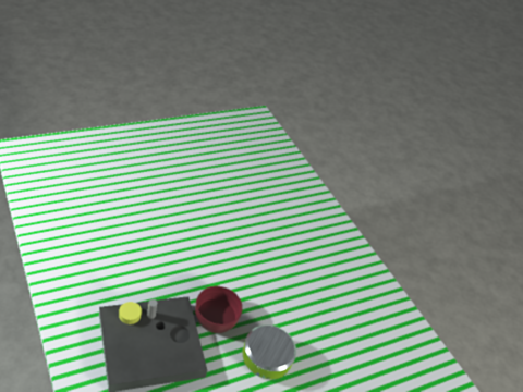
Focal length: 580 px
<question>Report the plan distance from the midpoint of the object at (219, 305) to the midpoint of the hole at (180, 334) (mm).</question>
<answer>85</answer>
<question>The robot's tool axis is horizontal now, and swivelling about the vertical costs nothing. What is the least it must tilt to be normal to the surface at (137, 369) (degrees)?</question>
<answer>90</answer>
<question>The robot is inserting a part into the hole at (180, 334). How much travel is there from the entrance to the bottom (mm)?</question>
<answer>6</answer>
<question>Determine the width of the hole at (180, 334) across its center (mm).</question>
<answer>33</answer>
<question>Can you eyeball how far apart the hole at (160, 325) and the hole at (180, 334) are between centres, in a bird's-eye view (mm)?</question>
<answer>35</answer>
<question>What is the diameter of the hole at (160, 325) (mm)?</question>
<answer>16</answer>
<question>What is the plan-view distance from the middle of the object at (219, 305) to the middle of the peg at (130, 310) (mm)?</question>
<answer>150</answer>
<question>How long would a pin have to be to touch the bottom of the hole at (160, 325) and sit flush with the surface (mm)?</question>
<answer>18</answer>
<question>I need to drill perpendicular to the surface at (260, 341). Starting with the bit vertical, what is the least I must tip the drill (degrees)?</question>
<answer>0</answer>
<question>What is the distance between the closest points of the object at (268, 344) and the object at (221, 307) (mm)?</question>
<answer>29</answer>
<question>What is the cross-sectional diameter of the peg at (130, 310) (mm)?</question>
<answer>35</answer>
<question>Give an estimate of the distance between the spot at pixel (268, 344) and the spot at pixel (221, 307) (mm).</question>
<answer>117</answer>
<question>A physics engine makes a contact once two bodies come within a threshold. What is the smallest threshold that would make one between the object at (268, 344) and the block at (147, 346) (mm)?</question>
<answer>68</answer>
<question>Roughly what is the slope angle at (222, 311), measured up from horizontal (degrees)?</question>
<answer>0</answer>
